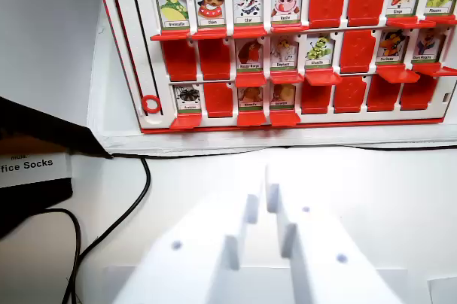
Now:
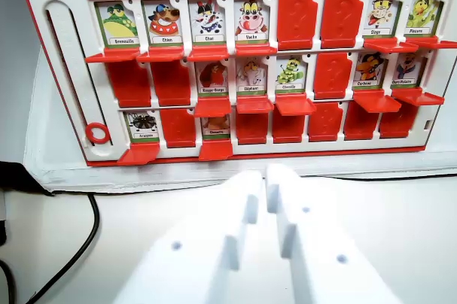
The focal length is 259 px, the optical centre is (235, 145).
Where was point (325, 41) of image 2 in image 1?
[351, 20]
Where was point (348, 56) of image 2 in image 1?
[372, 33]
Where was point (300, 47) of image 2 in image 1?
[328, 26]
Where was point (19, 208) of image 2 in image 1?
[82, 168]
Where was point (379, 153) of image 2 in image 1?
[400, 125]
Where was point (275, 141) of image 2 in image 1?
[303, 112]
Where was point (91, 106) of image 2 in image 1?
[147, 80]
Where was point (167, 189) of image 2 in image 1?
[207, 154]
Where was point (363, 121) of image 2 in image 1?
[385, 94]
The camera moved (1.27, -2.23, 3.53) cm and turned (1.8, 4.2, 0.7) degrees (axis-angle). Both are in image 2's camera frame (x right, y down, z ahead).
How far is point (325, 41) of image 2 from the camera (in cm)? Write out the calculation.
In image 1: (351, 20)
Lens distortion: small
Corrected for the turn = (351, 20) rotated by (-1.8, -4.2, -0.7) degrees = (326, 32)
Shift in y = 32 - 41 = -9 px, too small to triangulate
Estimated depth ~ 19.9 cm
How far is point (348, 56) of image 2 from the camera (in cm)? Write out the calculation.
In image 1: (372, 33)
Lens distortion: small
Corrected for the turn = (372, 33) rotated by (-1.8, -4.2, -0.7) degrees = (346, 45)
Shift in y = 45 - 56 = -11 px
Pixels from centre = 45 - 145 = -100 px
Depth = (focal length * move down - pixels from centre * move ahead) / shift = (259 * (-2.23) - (-100) * 3.53) / (-11) = (-577.57 - (-353)) / (-11) = -224.57 / (-11) = 20.4 cm
